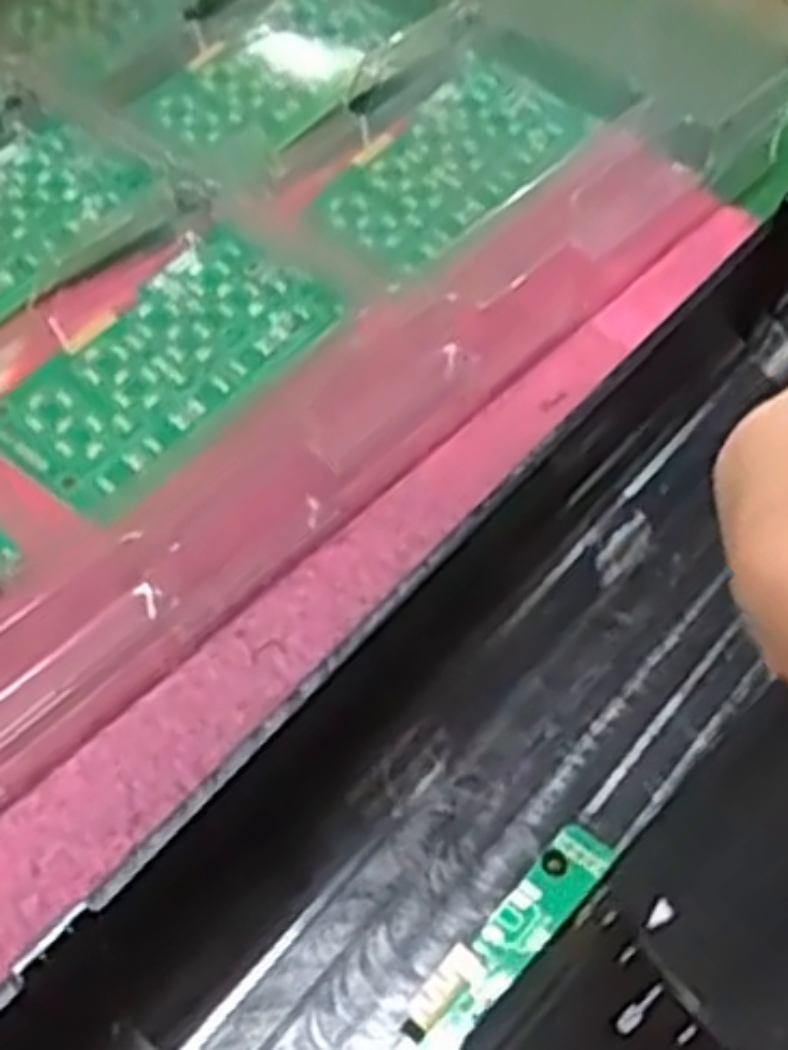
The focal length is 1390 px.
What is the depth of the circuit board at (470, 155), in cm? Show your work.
Edges: (357, 245), (541, 85)
Physical size ≈ 7.1 cm
Size in the image = √((541 − 357)² + (245 − 85)²) = 244 px
Distance from the camera = focal length × physical size ÷ size in the image = 1390 × 7.1 ÷ 244 = 40.4 cm
